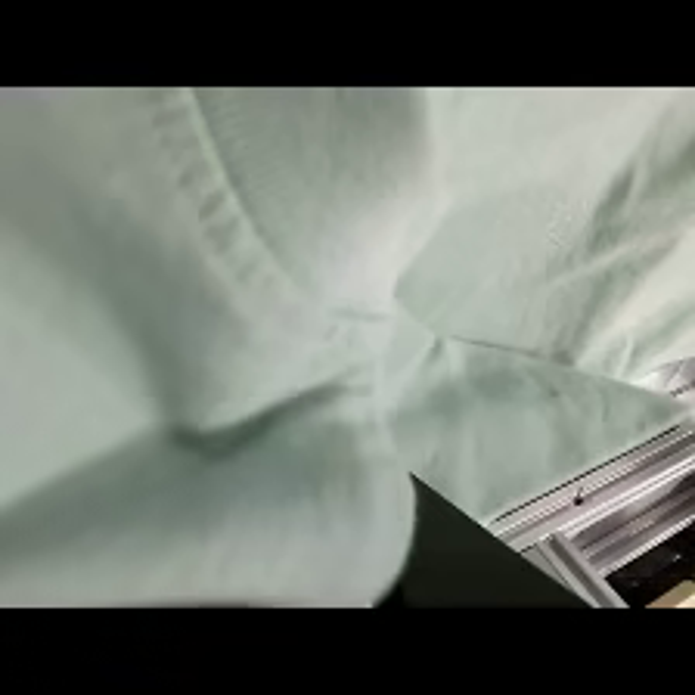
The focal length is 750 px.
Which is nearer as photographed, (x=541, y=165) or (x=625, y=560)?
(x=541, y=165)

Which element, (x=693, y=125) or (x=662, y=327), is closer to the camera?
(x=693, y=125)

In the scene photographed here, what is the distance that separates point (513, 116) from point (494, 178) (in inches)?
0.63

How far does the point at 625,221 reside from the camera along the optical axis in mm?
218

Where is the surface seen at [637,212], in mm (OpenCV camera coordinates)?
(92, -43, 218)

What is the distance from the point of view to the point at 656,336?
0.958 ft

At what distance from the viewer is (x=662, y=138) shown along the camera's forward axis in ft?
0.653

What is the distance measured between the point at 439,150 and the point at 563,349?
11.4 cm

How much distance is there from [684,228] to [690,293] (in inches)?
2.29

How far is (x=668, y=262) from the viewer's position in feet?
0.799

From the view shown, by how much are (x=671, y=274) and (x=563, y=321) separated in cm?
4.8

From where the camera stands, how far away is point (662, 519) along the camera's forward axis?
53.3 centimetres

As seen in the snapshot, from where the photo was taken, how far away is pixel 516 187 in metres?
0.182

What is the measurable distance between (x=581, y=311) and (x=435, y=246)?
82 millimetres

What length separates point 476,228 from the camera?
185mm

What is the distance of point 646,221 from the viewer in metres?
0.223

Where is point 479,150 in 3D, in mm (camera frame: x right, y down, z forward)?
(34, -46, 165)

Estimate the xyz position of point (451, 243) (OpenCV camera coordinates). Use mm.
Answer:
(31, -29, 184)

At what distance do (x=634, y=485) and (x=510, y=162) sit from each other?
0.300 meters

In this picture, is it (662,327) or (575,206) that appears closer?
(575,206)

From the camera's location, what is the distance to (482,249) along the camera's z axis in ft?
0.631

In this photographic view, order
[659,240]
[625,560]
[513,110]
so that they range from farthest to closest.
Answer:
1. [625,560]
2. [659,240]
3. [513,110]

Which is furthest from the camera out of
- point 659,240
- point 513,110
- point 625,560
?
point 625,560
